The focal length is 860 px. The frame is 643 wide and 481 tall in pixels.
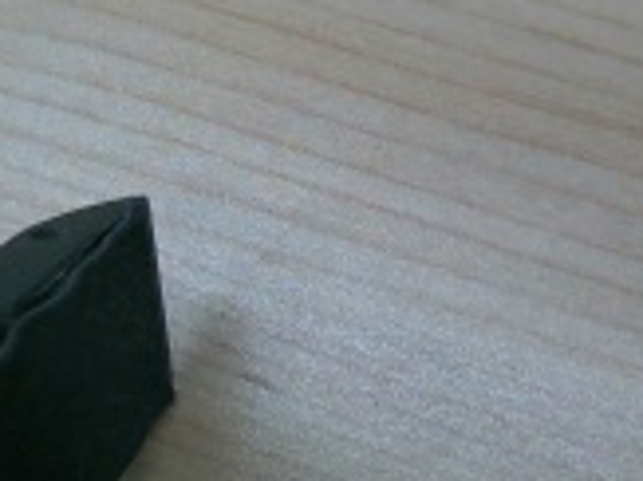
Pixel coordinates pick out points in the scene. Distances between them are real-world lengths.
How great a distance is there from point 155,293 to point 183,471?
22 mm

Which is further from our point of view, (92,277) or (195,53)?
(195,53)

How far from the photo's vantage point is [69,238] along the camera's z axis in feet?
0.266

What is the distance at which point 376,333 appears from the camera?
0.327ft

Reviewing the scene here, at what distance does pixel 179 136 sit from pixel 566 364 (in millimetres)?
56

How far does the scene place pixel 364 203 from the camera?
106 mm

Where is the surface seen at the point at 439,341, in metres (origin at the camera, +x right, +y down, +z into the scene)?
(0.014, 0.011, 0.098)

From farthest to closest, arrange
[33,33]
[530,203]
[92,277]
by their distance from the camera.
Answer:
[33,33], [530,203], [92,277]

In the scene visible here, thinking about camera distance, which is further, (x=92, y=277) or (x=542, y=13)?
(x=542, y=13)

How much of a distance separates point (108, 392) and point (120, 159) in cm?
4.1

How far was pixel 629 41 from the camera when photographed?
0.354ft

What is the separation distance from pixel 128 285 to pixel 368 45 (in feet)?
0.162

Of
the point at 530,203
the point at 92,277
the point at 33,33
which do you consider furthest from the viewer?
the point at 33,33

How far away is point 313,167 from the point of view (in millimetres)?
109

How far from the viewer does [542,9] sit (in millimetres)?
112

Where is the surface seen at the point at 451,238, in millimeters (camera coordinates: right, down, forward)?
(16, 0, 102)

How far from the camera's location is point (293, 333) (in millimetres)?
102

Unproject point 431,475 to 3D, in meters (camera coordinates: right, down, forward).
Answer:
(0.012, 0.025, 0.093)

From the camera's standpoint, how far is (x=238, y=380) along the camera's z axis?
10.1cm

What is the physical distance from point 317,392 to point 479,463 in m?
0.019

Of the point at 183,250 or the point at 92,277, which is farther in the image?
the point at 183,250

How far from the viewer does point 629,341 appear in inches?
3.68
